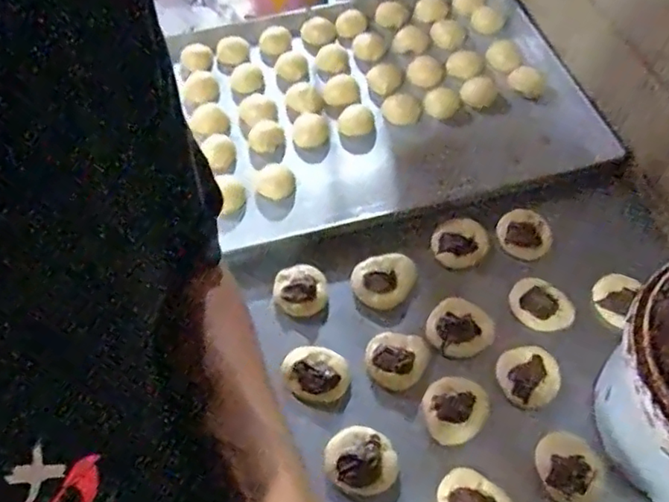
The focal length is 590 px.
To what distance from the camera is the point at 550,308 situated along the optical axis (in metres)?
0.68

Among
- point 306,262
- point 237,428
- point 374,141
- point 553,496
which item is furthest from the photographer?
point 374,141

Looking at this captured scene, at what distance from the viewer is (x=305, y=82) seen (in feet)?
2.96

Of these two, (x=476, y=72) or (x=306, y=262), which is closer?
(x=306, y=262)

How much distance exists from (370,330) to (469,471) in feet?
0.63

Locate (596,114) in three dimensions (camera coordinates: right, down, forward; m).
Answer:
(0.371, -0.194, 0.831)

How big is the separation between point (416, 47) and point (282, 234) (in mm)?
438

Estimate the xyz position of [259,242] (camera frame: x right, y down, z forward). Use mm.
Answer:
(-98, -11, 761)

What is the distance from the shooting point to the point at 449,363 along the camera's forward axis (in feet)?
2.16

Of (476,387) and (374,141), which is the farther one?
(374,141)

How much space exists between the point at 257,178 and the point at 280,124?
0.10m

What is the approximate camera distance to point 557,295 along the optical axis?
2.256 ft

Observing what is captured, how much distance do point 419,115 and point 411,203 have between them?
7.28 inches

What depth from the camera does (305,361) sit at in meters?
0.65

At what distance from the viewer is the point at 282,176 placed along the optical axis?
815 millimetres

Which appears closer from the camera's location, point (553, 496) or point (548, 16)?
point (553, 496)

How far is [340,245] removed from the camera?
761 mm

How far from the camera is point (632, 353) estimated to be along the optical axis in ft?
1.68

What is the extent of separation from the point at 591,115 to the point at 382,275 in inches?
15.67

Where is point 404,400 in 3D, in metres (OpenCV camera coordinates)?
(0.076, 0.163, 0.641)

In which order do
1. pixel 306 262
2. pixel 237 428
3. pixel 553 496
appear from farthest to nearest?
pixel 306 262 > pixel 553 496 > pixel 237 428

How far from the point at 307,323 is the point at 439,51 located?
0.53 m

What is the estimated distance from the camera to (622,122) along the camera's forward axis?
2.592ft
